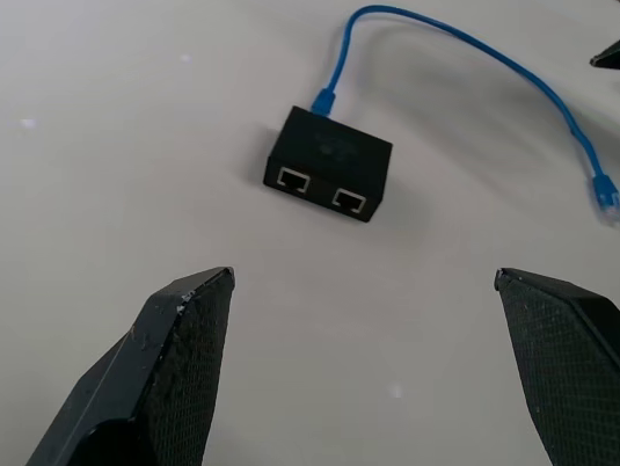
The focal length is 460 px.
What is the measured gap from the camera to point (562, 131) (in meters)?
0.302

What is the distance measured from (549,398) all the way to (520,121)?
0.258m

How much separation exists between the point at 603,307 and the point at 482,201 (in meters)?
0.169

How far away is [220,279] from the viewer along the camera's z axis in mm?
90

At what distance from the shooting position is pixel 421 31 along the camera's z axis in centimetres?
32.3

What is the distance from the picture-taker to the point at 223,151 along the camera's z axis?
0.652 ft

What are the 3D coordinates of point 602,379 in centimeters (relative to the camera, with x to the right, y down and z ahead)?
(4.1, 2.1, 6.3)

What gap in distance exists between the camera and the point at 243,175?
194 millimetres

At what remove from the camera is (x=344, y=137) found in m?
0.209

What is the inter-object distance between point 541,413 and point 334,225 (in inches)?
4.81

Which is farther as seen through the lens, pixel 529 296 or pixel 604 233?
pixel 604 233

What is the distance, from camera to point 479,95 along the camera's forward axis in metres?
0.297

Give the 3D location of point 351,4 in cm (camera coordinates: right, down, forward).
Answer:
(2.8, -15.4, 31.2)

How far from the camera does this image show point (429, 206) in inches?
8.54

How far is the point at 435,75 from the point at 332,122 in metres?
0.117

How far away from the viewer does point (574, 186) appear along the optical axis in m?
0.267

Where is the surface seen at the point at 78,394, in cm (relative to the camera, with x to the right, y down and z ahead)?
(-3.1, 2.1, 6.0)

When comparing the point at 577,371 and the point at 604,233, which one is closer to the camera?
the point at 577,371

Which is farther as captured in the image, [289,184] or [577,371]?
[289,184]

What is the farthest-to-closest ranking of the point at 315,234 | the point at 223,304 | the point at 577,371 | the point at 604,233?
the point at 604,233, the point at 315,234, the point at 223,304, the point at 577,371

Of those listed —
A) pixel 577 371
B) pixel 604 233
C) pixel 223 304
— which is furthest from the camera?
pixel 604 233

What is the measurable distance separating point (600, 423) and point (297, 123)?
0.552 feet

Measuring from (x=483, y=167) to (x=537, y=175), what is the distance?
0.037 m
